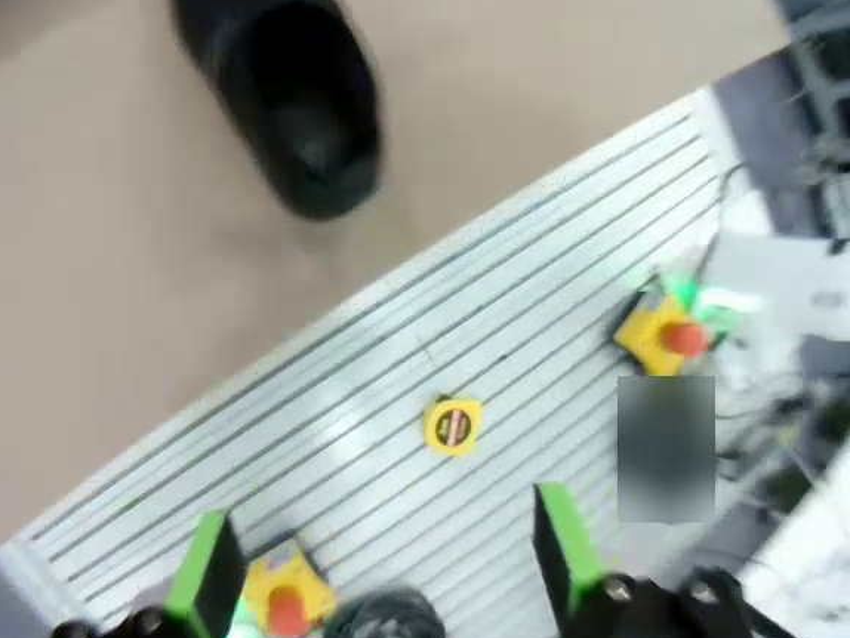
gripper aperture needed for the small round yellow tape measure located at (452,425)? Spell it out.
six centimetres
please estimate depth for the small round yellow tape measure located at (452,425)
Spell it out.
fifty-four centimetres
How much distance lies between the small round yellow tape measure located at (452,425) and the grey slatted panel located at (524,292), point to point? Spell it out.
sixteen centimetres
